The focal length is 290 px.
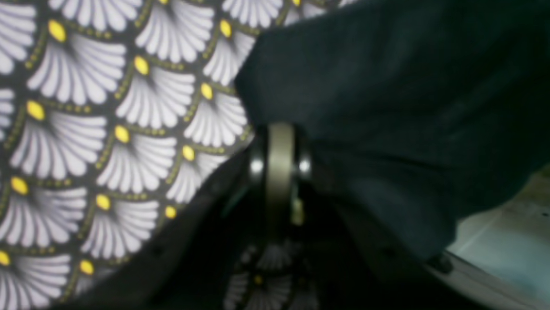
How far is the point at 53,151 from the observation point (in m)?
0.10

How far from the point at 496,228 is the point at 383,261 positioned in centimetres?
214.8

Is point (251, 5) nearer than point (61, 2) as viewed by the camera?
No

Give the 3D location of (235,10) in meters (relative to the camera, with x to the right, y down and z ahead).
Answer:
(-0.017, -0.062, 0.125)

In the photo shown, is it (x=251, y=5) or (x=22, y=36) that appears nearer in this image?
(x=22, y=36)

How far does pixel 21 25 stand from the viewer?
9.3 centimetres

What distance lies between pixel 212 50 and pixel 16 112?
0.07m

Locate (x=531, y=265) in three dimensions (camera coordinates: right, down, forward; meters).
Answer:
(1.304, 0.558, 1.426)

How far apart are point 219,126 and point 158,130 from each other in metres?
0.03

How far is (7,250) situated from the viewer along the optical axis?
100 mm

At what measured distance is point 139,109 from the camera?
0.11 meters

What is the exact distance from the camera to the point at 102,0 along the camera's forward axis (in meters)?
0.10

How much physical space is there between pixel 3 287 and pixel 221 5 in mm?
138

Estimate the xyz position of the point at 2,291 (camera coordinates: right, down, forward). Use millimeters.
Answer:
(-101, 50, 102)

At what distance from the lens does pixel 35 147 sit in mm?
100

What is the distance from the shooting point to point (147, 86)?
114 millimetres

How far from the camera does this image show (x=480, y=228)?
1.75m

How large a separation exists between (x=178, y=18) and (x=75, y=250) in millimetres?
100

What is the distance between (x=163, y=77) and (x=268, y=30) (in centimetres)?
5.2

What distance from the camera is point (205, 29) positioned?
0.394ft

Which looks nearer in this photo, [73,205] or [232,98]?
[73,205]
